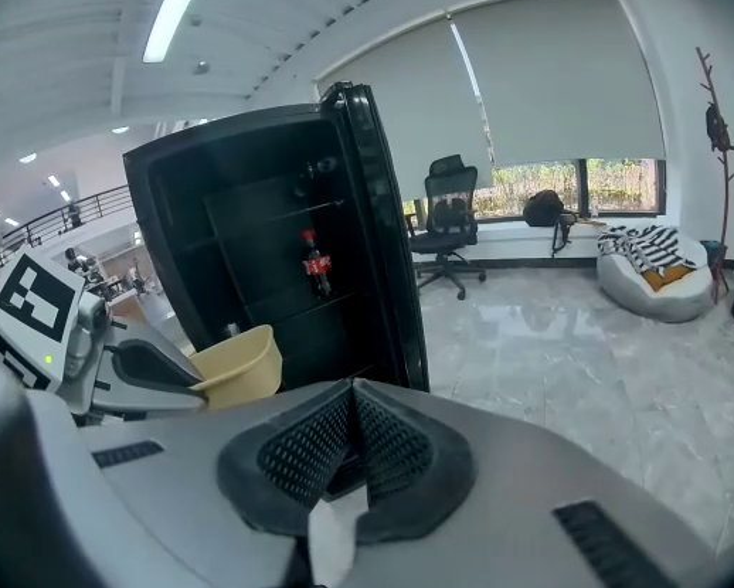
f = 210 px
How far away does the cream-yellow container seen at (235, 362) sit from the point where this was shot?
approx. 10.1 inches

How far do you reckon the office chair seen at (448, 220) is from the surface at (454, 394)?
approx. 58.6 inches

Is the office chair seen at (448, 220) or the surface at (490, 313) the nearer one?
the surface at (490, 313)

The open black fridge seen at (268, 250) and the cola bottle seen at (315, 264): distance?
approx. 7.4 inches

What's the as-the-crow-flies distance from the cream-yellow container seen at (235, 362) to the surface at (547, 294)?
approx. 74.4 inches

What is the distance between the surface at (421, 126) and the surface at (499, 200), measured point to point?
approx. 42.6 inches

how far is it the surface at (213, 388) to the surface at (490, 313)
approx. 61.4 inches

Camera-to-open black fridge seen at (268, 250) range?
approx. 20.7 inches

